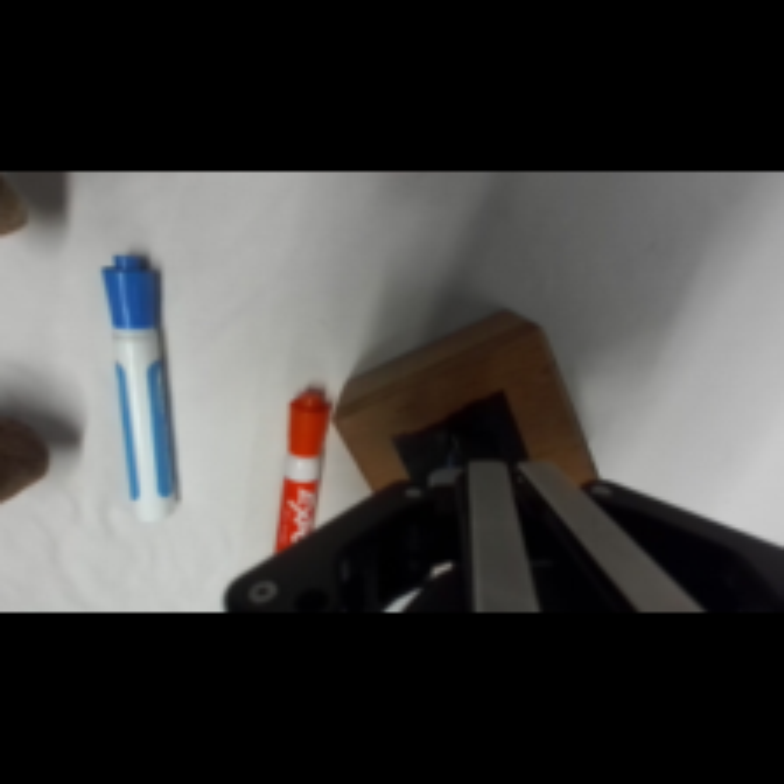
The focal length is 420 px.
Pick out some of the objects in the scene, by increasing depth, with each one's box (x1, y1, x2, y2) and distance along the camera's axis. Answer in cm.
wooden block: [336, 312, 598, 490]; 14.7 cm
wooden block: [0, 178, 28, 234]; 14.8 cm
blue marker: [105, 256, 175, 522]; 17.1 cm
red marker: [276, 392, 332, 553]; 18.5 cm

